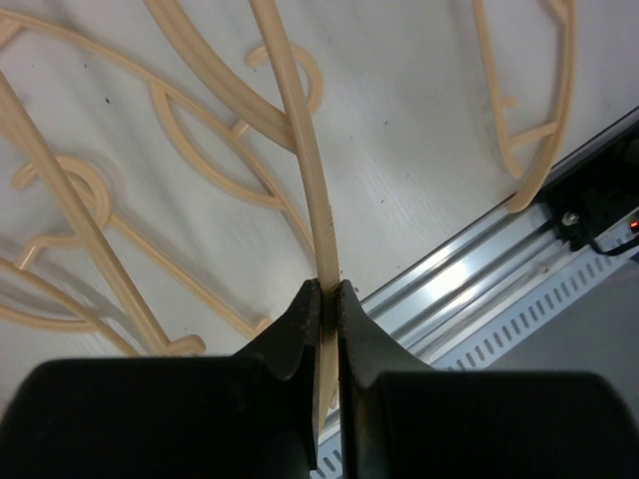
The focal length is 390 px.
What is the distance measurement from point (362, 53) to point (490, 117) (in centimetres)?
12.8

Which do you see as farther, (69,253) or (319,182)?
(69,253)

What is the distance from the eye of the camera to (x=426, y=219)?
1.142ft

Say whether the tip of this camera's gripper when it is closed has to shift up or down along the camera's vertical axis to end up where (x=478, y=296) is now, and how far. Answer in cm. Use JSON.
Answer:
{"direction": "down", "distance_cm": 3.4}

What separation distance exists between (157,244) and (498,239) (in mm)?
301

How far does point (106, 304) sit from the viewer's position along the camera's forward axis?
11.93 inches

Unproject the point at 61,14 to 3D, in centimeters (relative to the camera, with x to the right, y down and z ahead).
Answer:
(-18.6, -15.9, 27.2)

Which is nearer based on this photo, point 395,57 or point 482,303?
point 395,57

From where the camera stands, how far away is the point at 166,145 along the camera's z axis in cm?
29.7

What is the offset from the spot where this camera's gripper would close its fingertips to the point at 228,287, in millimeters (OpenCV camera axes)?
(-80, 20, 172)

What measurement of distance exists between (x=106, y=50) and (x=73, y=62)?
0.025 m

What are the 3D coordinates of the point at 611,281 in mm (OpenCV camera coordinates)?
(297, 43, 399)

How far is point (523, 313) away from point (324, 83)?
286 mm

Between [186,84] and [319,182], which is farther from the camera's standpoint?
[186,84]

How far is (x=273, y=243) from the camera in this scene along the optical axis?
324mm

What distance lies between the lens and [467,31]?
332mm

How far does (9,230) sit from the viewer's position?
283 mm

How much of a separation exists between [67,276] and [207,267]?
104 millimetres

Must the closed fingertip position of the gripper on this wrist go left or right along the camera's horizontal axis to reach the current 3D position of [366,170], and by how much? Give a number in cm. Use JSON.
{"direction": "right", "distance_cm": 3.5}

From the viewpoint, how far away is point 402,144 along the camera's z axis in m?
0.334

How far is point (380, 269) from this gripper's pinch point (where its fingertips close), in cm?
20.3

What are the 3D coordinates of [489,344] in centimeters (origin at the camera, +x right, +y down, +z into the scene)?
(16.0, 10.1, 37.6)

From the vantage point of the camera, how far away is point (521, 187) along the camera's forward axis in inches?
14.19

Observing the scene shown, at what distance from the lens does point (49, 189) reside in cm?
28.2

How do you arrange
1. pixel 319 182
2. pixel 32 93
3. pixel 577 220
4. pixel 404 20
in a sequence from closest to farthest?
pixel 319 182, pixel 32 93, pixel 404 20, pixel 577 220

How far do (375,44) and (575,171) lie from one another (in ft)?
0.716

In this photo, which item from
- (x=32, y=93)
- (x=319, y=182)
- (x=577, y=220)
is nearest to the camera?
(x=319, y=182)
